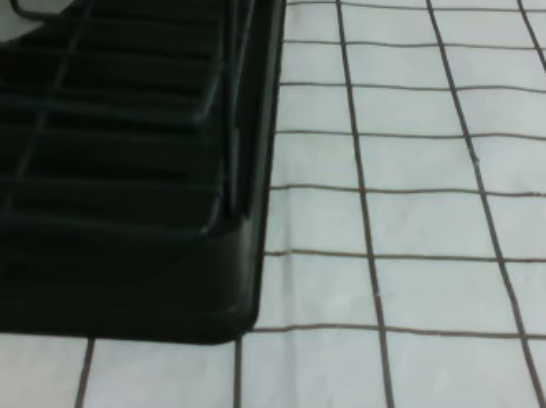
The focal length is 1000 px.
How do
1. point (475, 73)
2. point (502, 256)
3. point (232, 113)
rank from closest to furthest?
point (232, 113)
point (502, 256)
point (475, 73)

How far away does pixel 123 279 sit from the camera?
342 mm

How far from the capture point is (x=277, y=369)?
350 mm

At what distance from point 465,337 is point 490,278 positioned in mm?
35

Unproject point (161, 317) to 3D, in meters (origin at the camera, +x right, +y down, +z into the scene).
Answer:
(-0.039, 0.040, 0.350)

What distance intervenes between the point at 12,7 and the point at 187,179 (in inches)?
4.77

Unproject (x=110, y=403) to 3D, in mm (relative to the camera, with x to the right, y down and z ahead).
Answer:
(-55, 67, 334)

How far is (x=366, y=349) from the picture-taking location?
0.359 m

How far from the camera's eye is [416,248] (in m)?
0.402

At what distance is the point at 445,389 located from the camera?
348 millimetres

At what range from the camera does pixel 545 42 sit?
21.13 inches

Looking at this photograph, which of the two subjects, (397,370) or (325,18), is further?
(325,18)

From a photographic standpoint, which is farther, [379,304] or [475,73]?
[475,73]

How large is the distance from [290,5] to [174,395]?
28.2 centimetres

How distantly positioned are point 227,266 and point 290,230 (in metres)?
0.069

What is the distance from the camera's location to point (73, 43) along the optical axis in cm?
48.4

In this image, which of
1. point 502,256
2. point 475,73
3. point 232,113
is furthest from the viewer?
point 475,73

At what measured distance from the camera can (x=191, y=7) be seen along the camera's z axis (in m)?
0.526

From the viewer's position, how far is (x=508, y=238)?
0.411m

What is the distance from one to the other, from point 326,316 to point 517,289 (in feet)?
0.254

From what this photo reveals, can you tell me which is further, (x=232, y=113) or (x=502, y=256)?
(x=502, y=256)

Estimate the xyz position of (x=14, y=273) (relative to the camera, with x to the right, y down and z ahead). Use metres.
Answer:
(-0.089, 0.024, 0.343)

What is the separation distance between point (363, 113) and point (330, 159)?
0.042m
